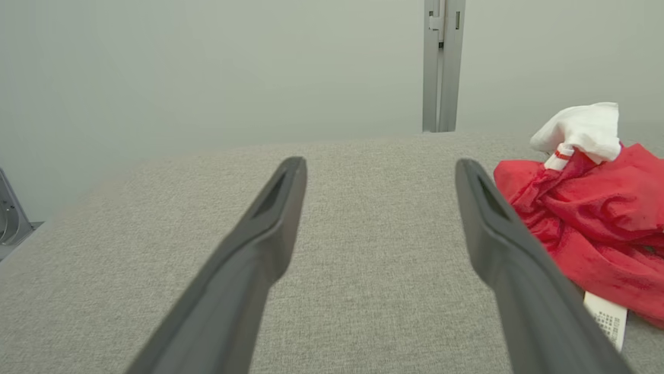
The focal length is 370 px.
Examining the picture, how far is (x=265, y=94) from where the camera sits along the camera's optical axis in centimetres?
80.6

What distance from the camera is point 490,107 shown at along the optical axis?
0.799m

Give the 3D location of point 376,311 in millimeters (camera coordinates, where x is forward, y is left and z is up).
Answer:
(265, -32, -85)

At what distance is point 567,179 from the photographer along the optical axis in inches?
10.65

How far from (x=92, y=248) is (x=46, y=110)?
65.3cm

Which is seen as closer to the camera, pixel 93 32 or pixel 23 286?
pixel 23 286

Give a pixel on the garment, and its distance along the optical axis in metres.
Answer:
(612,224), 0.244 metres

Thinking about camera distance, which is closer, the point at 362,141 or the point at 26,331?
the point at 26,331

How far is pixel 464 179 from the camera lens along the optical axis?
0.096 metres

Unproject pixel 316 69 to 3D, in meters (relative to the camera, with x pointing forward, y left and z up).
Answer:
(0.775, 0.033, 0.249)

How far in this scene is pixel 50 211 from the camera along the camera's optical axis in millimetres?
968

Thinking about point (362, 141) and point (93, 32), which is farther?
point (93, 32)

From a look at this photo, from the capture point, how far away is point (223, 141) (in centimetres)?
86.4

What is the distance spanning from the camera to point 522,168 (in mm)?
289

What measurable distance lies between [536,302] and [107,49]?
90.6cm

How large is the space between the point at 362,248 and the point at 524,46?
2.169 ft

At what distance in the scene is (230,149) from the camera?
1.738 feet

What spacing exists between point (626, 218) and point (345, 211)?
0.736 ft
